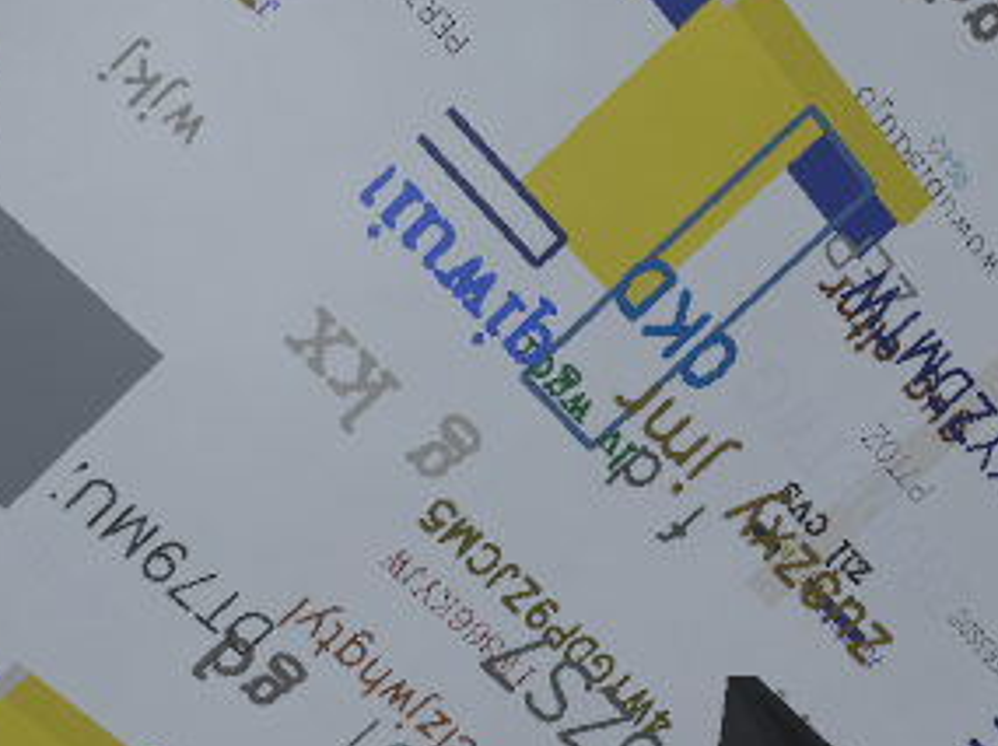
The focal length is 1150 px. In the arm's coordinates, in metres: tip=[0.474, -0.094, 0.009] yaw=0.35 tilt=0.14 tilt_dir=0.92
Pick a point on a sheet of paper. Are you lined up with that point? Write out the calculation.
Sheet of paper: pixel (355, 260)
Where the gripper would land: (306, 563)
Offset right in the image ≈ 0.006 m
Offset up in the image ≈ 0.038 m
Image right, in the arm's axes = (cos(yaw), sin(yaw)) = (cos(0.35), sin(0.35)) = (0.939, 0.343)
Image up, in the arm's axes = (-sin(yaw), cos(yaw)) = (-0.343, 0.939)
Move = offset right × image right + offset up × image up = 0.006 × (0.939, 0.343) + 0.038 × (-0.343, 0.939) = (-0.007, 0.038) m
Goal = tip + move = (0.474, -0.094) + (-0.007, 0.038) = (0.467, -0.056) m
Length of the move = √((-0.007)² + 0.038²) = 0.039 m
Lined up (within 0.02 m)? 0.039 ≥ 0.02, so no
